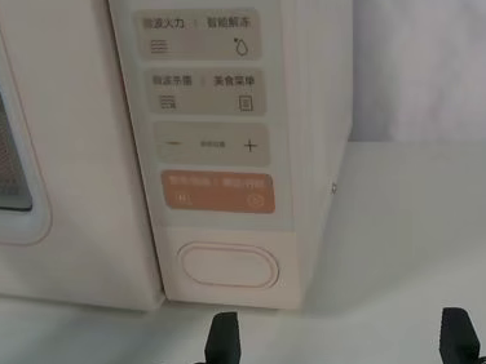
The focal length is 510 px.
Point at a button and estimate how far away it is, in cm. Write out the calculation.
Pixel: (229, 265)
Edges: (179, 262), (279, 268)
Apparent size = √((279 − 179)² + (268 − 262)²) = 100 px
True size ≈ 5.6 cm
Depth = focal length × true size / apparent size = 510 × 5.6 / 100 = 28.6 cm
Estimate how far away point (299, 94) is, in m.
0.240
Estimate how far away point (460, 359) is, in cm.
15.2
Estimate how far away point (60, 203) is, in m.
0.280
